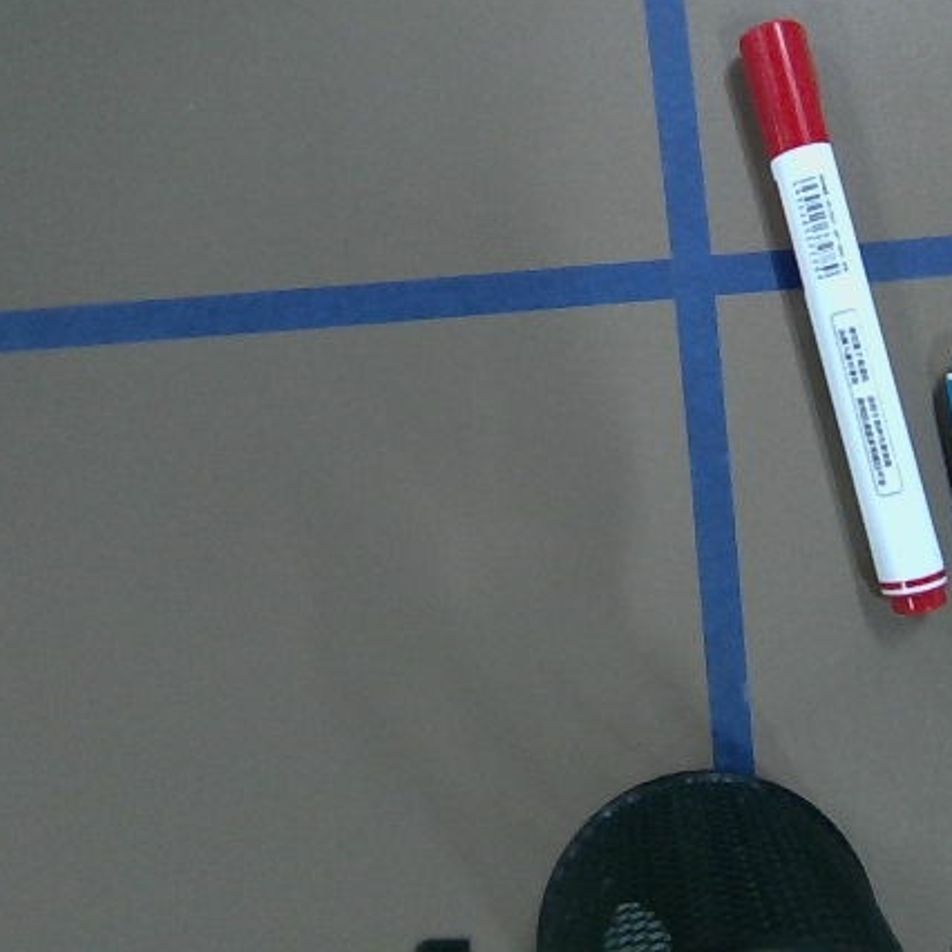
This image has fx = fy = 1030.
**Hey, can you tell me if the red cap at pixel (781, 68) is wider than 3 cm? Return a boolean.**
false

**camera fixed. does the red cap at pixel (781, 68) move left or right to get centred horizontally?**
left

